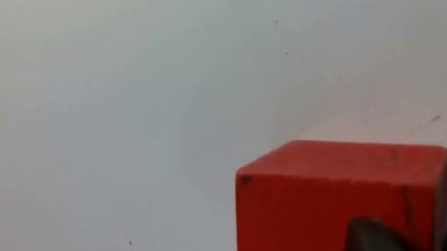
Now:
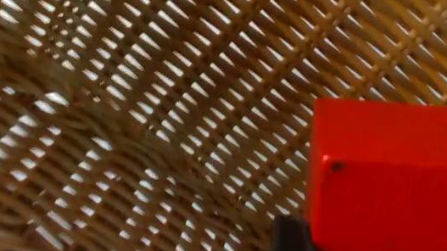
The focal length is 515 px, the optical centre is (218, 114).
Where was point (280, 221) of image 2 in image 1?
on the gripper
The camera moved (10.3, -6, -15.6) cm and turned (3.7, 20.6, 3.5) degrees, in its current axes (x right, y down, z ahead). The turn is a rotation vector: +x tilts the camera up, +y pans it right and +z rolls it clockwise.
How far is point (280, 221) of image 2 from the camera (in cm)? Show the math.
In image 1: it moves with the camera, so can't triangulate
Depth by eye: about 11.2 cm
